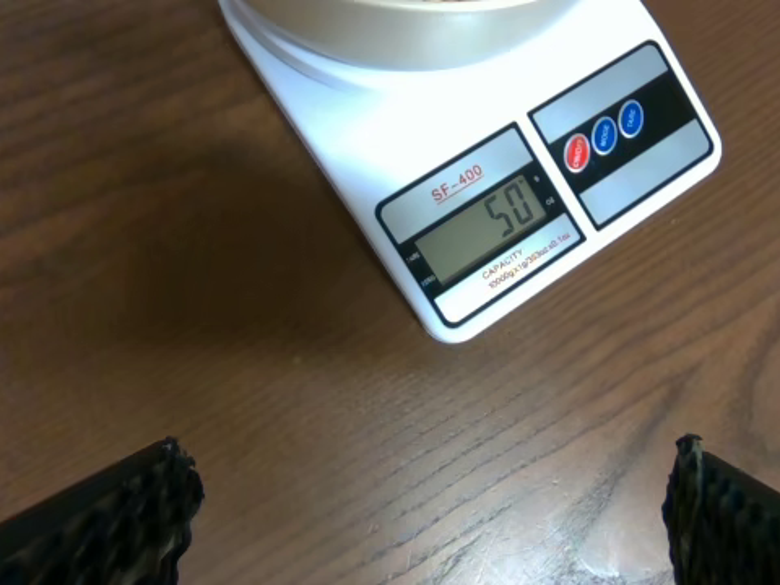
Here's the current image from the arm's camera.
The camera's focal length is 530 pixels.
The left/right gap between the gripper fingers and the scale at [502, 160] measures 1.0 inches to the right.
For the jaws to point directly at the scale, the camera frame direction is up.
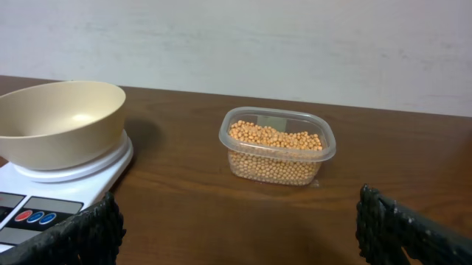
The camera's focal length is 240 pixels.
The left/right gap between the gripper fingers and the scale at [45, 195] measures 8.8 inches to the left.
